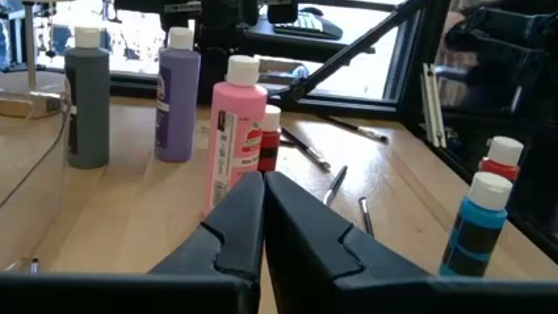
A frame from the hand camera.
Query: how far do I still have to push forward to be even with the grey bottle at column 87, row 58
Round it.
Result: Approximately 35 cm.
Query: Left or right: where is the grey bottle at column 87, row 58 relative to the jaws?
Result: The answer is left.
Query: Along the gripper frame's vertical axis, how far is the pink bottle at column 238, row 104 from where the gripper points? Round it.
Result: The gripper's vertical error to the pink bottle at column 238, row 104, expressed in its own frame, is 6 cm down.
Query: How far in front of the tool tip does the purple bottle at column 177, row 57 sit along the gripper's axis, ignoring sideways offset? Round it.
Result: 38 cm more.
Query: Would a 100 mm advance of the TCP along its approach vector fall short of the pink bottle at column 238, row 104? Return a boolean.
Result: True
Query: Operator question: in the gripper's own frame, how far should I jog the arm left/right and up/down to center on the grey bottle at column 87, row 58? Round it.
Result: To center the grey bottle at column 87, row 58 on the tool axis, the gripper moves 15 cm to the left and 4 cm down.
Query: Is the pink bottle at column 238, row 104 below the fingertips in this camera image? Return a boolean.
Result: False.
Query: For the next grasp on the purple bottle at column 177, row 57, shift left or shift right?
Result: From what I can see, left.
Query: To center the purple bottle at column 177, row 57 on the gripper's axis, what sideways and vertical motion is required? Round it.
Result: You'd move 6 cm to the left and 5 cm down.
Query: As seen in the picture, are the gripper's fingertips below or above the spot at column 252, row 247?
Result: The gripper's fingertips appear above the spot at column 252, row 247 in the picture.
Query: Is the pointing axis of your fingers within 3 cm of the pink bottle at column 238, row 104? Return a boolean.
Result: False
